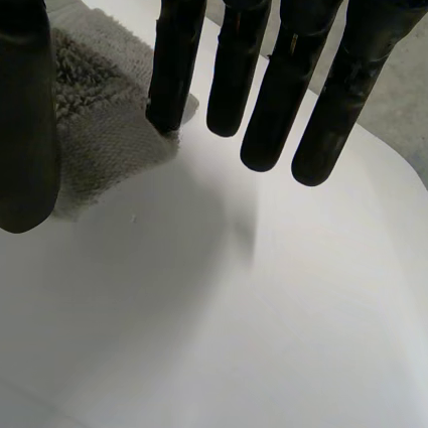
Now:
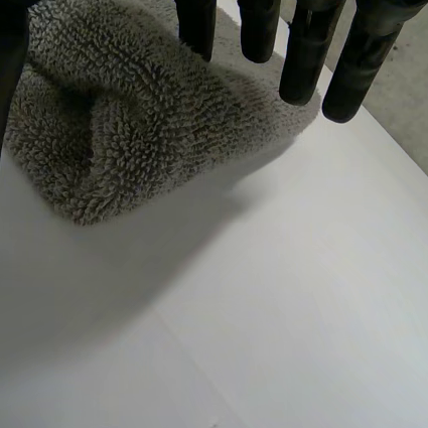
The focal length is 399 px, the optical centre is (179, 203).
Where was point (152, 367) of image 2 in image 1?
out of view
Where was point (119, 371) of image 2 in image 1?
out of view
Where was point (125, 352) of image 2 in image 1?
out of view
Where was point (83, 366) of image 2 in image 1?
out of view
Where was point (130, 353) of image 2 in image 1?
out of view
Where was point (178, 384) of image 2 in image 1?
out of view
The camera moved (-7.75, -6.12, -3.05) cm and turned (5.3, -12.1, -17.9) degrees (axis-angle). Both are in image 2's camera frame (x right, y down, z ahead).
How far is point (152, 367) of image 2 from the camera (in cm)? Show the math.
In image 1: out of view, so can't triangulate
Depth ≈ 12.5 cm
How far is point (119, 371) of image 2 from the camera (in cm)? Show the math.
In image 1: out of view, so can't triangulate
Depth ≈ 11.8 cm
